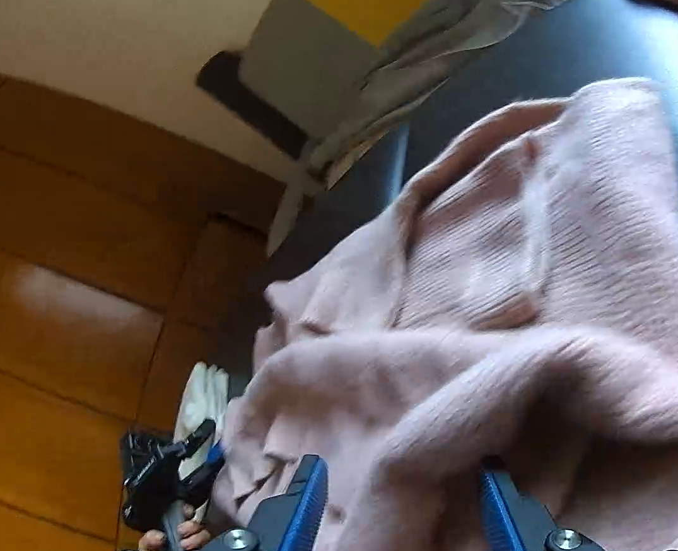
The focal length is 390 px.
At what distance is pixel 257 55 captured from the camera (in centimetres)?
98.1

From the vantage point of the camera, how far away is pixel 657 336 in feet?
0.31

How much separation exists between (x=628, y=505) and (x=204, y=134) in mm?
1613

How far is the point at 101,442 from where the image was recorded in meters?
0.92

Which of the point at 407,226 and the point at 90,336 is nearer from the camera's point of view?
the point at 407,226

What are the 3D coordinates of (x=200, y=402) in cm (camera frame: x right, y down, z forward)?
(-23.4, 19.7, 58.8)

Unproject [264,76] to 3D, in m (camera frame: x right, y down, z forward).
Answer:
(-0.231, -0.589, 1.021)

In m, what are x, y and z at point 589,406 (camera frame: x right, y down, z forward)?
(0.072, 0.035, 0.090)

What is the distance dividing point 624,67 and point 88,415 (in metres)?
1.31

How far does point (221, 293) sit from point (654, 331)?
50.95 inches

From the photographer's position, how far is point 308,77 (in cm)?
96.0

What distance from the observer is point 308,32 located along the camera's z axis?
0.86 meters

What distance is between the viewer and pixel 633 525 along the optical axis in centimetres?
7.5

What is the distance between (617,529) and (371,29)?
38.62 inches

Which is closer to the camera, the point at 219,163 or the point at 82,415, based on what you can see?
the point at 82,415

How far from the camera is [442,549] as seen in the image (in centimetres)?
12.0

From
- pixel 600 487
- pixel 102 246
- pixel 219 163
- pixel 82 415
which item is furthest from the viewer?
pixel 219 163

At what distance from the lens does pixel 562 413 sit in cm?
10.0

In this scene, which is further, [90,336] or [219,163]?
[219,163]

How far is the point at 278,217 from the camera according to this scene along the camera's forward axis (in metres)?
1.01

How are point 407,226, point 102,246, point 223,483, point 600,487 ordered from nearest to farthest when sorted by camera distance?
1. point 600,487
2. point 407,226
3. point 223,483
4. point 102,246

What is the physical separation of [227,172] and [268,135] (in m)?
0.37

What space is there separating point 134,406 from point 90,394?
147mm
